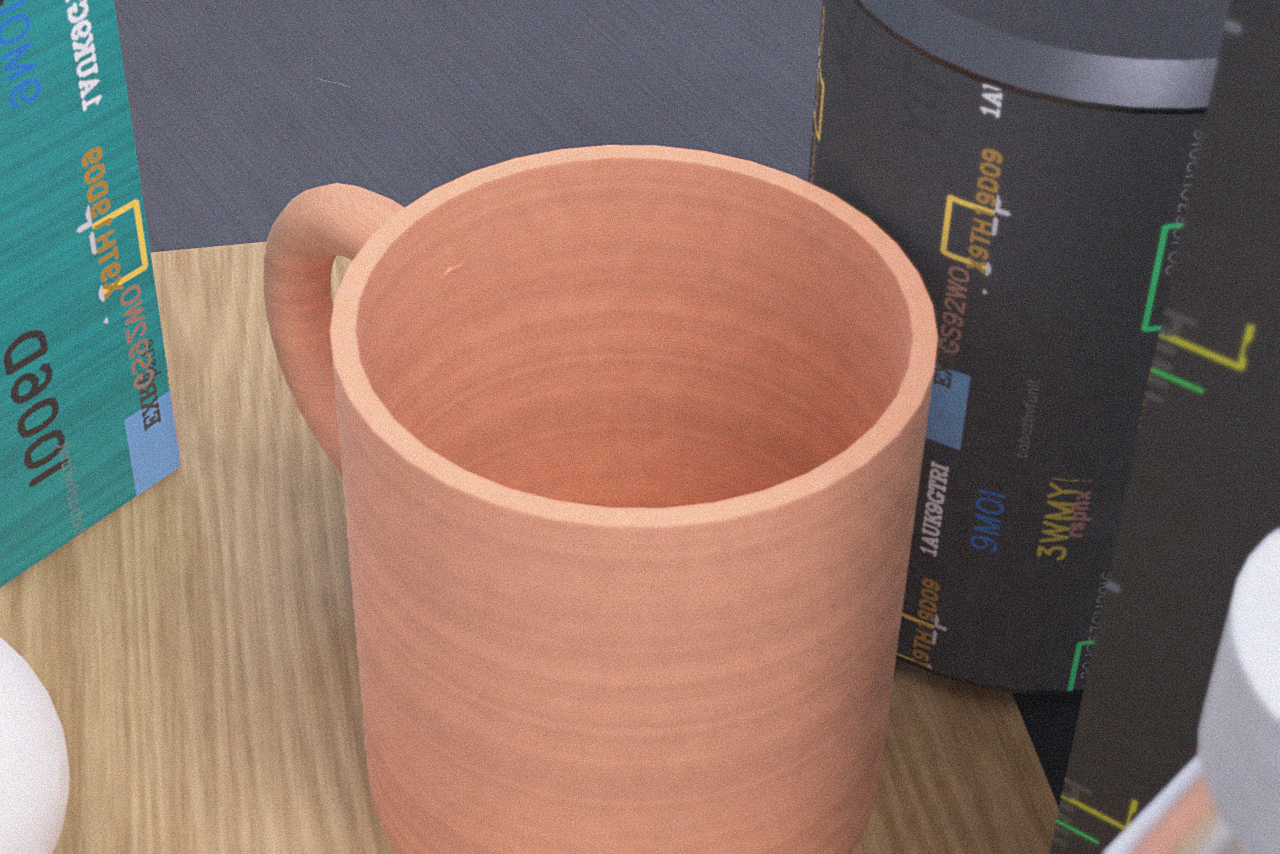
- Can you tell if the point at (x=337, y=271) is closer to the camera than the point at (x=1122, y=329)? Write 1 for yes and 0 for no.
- 0
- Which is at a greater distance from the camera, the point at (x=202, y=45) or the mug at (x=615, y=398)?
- the point at (x=202, y=45)
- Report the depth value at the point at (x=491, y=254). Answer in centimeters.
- ~31.9 cm
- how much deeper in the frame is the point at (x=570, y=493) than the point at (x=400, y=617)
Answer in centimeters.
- ~6.4 cm
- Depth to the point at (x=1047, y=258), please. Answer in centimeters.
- ~29.6 cm
